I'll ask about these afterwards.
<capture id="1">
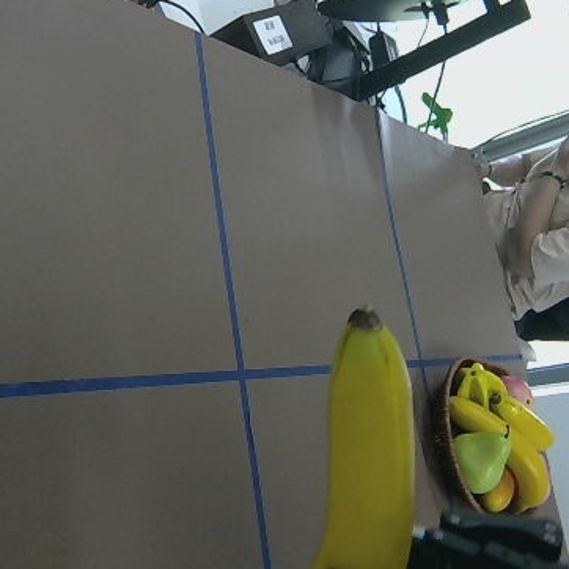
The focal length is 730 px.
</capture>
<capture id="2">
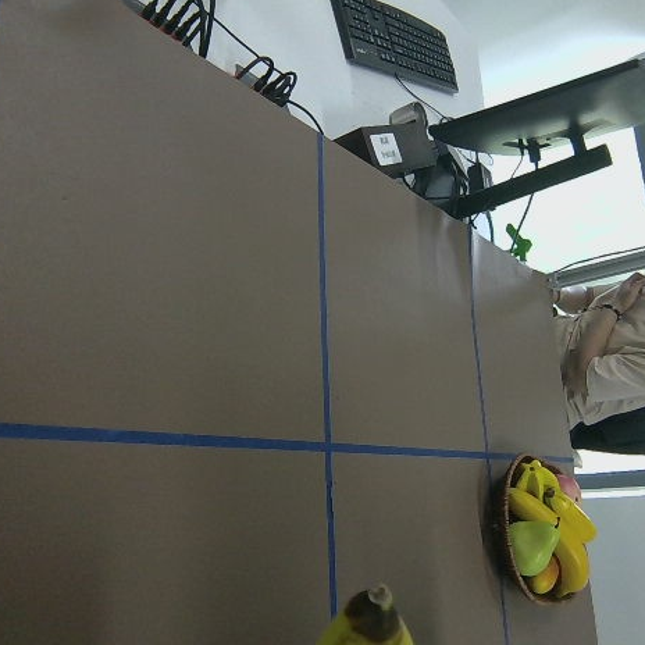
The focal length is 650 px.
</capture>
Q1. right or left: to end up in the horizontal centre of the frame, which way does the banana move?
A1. Left

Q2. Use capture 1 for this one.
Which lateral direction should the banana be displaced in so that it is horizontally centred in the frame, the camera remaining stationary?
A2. Left

